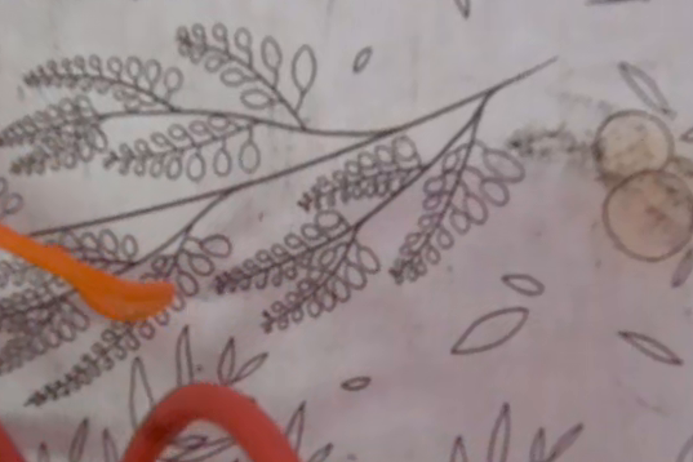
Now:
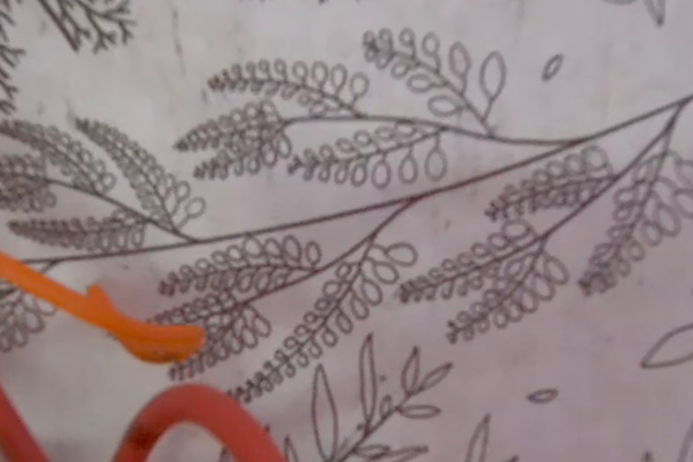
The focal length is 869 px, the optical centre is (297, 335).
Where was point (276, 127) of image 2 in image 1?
[92, 122]
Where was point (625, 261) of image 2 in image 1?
[435, 249]
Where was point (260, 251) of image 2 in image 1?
[76, 245]
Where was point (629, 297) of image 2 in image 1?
[439, 284]
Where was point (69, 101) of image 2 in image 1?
out of view
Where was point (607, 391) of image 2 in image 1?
[418, 378]
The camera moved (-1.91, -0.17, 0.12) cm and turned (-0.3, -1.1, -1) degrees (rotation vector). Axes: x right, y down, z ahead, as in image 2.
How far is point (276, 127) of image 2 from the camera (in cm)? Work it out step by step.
In image 1: (92, 122)
Lens distortion: small, but non-square pixels can throw off triangulation
Depth: about 10.0 cm
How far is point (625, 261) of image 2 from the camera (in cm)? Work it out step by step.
In image 1: (435, 249)
Lens distortion: small
Without the rotation = (435, 249) rotated by (0.3, 1.1, 1) degrees = (454, 247)
Disparity in x = 454 - 625 = -171 px
Pixels from centre = 454 - 297 = 157 px
Depth = (focal length * move right - pixels from centre * move ahead) / disparity = (869 * (-1.91) - 157 * 0.12) / (-171) = (-1659.79 - 18.84) / (-171) = -1678.63 / (-171) = 9.8 cm
